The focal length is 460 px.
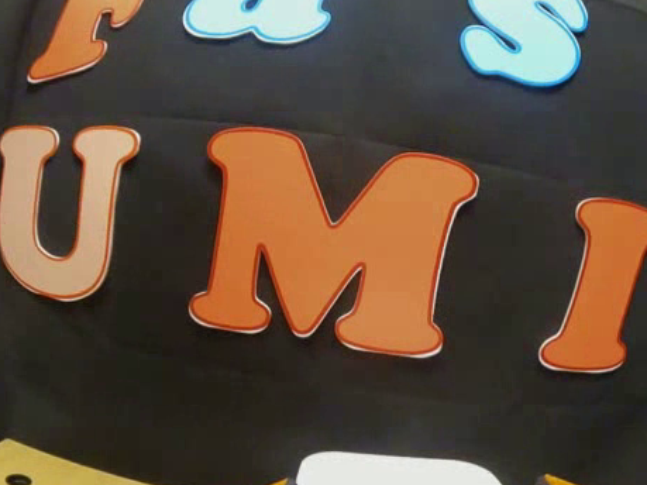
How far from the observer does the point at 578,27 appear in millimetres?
531

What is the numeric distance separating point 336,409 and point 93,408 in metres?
0.417

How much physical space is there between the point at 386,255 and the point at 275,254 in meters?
0.140

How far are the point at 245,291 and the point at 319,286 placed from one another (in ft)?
0.319

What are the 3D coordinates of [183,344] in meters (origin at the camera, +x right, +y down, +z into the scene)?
(-0.202, 0.156, 0.606)

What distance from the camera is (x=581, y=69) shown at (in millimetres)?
532

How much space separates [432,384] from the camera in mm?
576

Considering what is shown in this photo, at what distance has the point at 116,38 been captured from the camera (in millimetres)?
598

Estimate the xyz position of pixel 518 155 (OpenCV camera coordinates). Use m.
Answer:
(0.249, -0.136, 0.546)

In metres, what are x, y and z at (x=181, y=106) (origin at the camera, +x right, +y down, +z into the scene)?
(-0.203, -0.215, 0.584)

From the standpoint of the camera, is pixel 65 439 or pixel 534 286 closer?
pixel 534 286

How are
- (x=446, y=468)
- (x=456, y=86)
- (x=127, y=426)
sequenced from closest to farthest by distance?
1. (x=446, y=468)
2. (x=456, y=86)
3. (x=127, y=426)

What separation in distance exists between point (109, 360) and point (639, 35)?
100.7 centimetres

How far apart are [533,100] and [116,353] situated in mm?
727

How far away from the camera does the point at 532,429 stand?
57.1 cm

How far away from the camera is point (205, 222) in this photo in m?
0.584

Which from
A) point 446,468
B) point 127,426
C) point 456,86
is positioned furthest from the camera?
point 127,426

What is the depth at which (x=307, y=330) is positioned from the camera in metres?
0.580

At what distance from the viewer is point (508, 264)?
55.4 cm

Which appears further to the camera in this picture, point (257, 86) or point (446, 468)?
point (257, 86)

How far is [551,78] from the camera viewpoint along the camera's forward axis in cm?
53.9

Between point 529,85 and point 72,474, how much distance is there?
1.042 m
